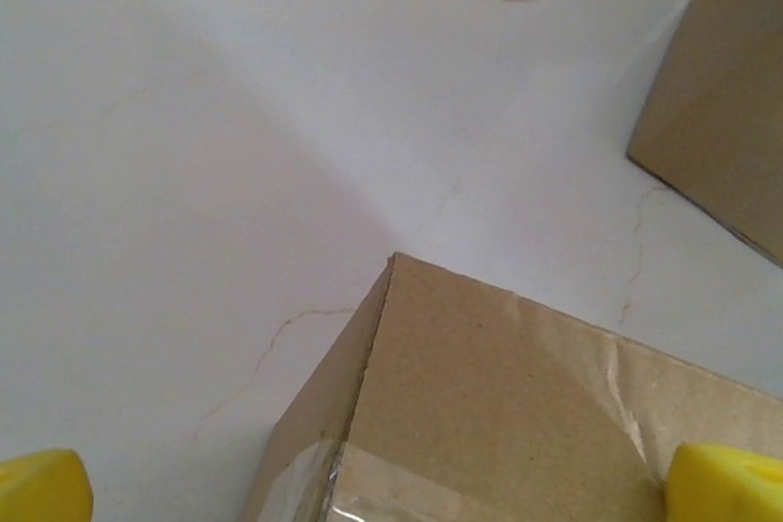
(1) By how much, and which way, is the box at [470, 455] off to the side of the gripper?
Solution: 0.6 inches to the right
(2) By how much, and which way, is the cardboard at [733, 129] off to the side of the gripper?
Solution: 8.0 inches to the right
(3) if the hand moves 23 inches straight ahead, does it still fall short of the cardboard at [733, 129]
Solution: no
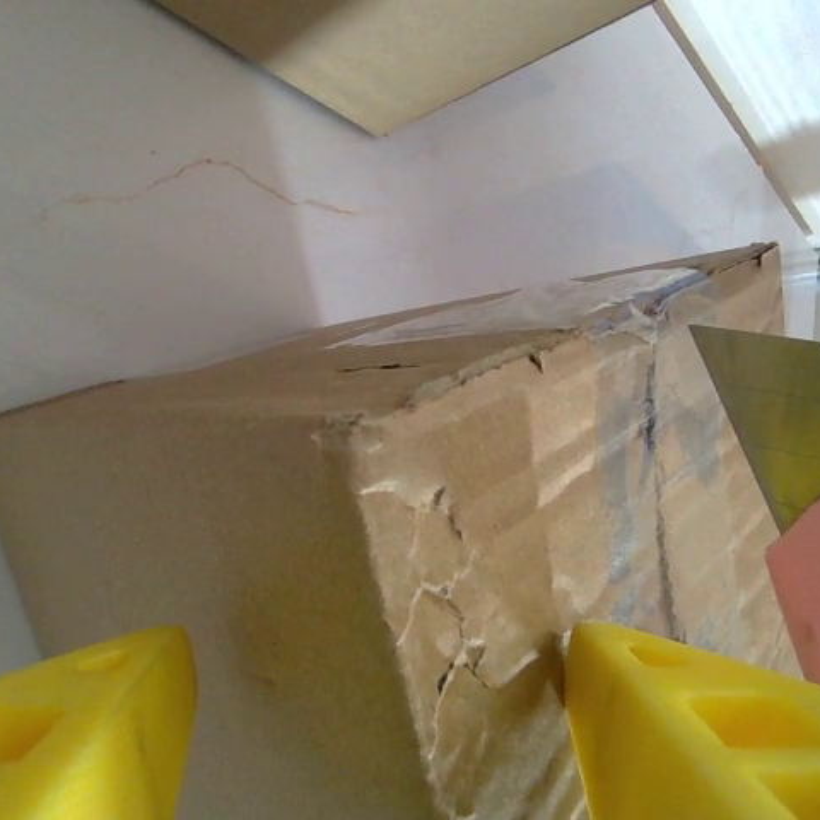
(4) By how much, and which way, is the metal blade at [807, 434] off to the side of the gripper?
Solution: 2.5 inches to the right
